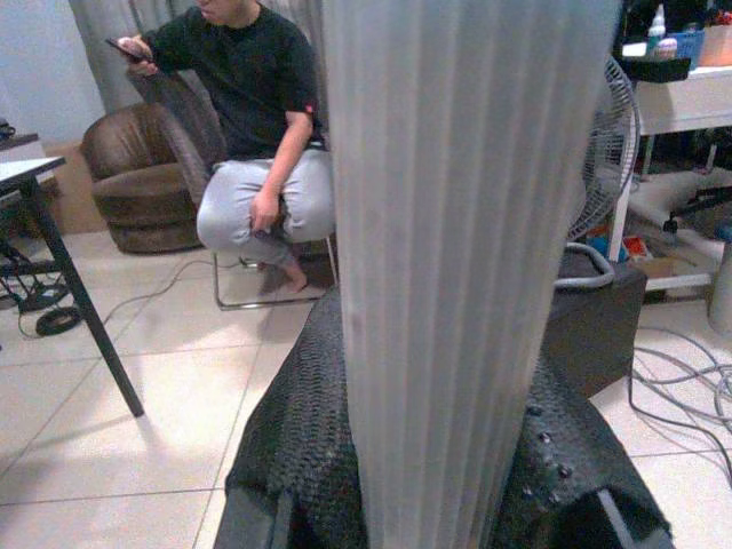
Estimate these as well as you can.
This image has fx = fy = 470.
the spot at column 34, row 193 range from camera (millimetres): 917
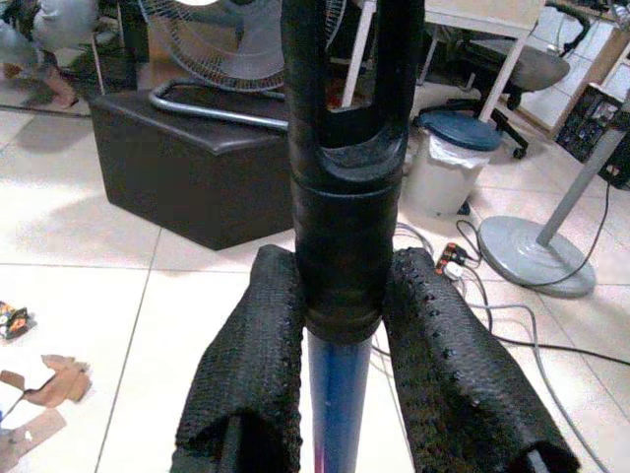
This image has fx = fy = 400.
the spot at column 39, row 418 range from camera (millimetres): 665
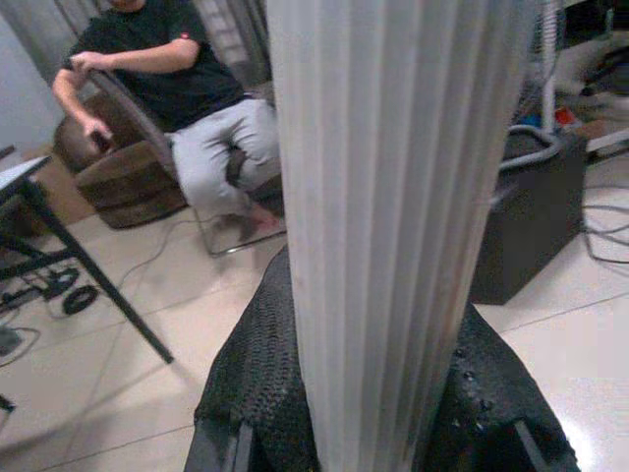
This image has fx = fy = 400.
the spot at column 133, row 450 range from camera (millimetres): 962
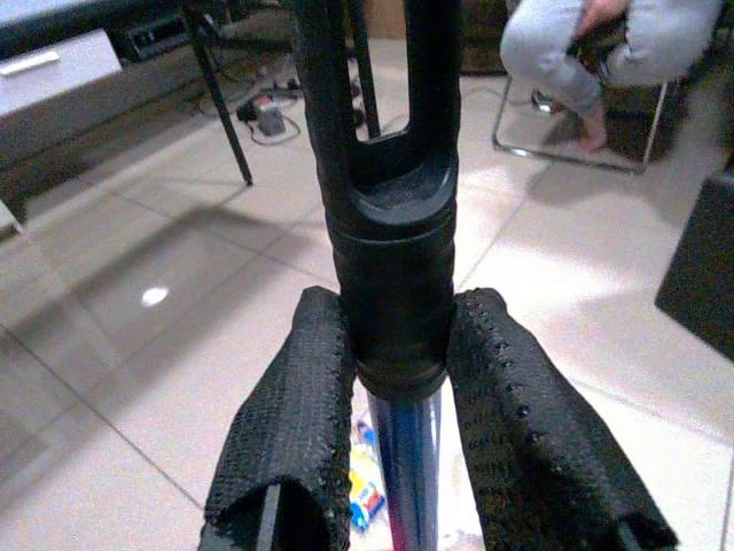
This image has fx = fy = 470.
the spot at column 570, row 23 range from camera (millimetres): 1060
